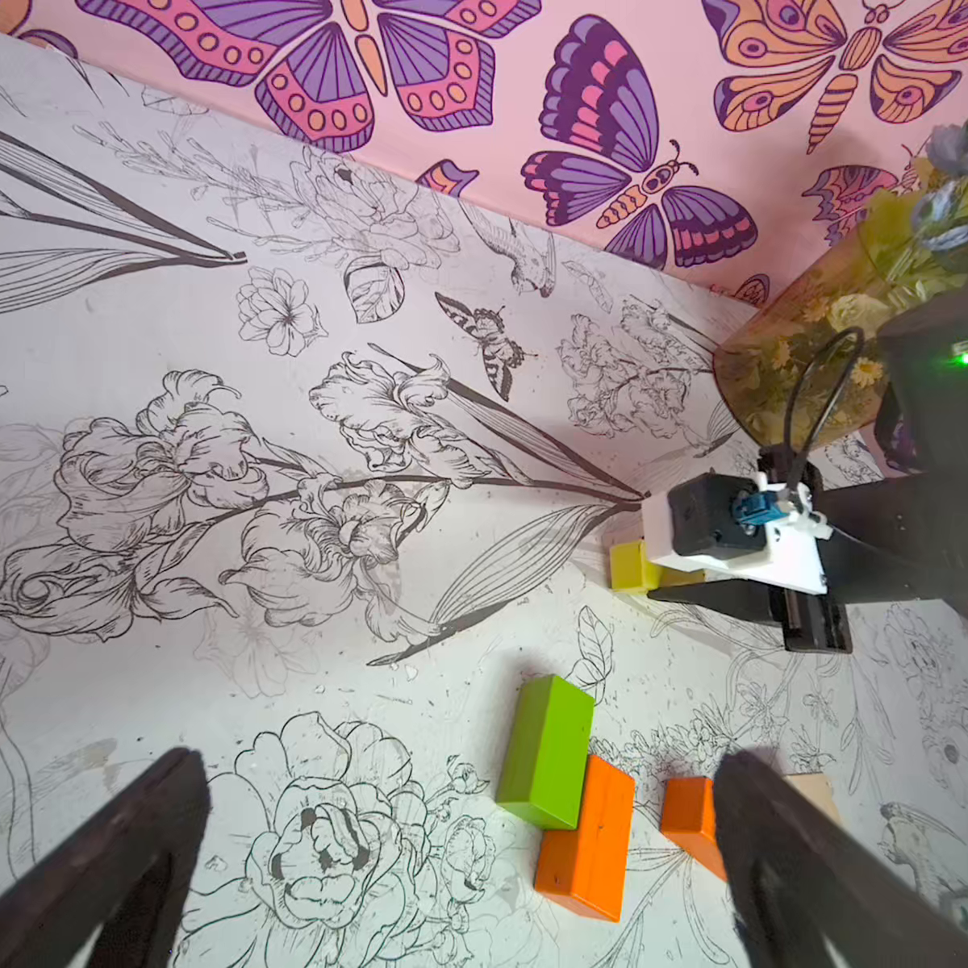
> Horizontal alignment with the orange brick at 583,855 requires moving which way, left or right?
I'm going with right.
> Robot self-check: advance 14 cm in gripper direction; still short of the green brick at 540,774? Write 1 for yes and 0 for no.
0
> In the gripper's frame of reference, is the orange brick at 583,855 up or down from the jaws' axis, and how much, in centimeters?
It's 17.4 cm down.
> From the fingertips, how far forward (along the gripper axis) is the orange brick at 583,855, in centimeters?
Estimated 8.8 cm.
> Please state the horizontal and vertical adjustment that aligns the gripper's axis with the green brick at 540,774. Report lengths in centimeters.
Move the gripper 3.6 cm right and 14.9 cm down.
